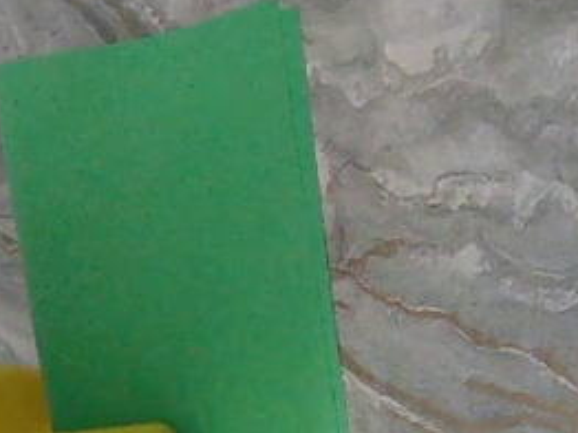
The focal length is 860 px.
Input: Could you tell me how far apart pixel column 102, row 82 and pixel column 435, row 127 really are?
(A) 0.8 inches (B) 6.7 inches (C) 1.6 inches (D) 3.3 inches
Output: D
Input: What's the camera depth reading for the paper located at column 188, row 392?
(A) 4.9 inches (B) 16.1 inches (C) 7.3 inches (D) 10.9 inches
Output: C
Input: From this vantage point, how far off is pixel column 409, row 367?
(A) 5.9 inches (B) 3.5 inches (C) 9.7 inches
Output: A
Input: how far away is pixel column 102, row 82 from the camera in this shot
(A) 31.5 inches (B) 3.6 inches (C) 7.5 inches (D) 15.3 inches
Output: C
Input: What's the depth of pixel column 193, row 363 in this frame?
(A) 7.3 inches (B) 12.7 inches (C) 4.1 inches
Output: A
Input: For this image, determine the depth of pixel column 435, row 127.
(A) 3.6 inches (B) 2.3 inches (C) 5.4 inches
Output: C
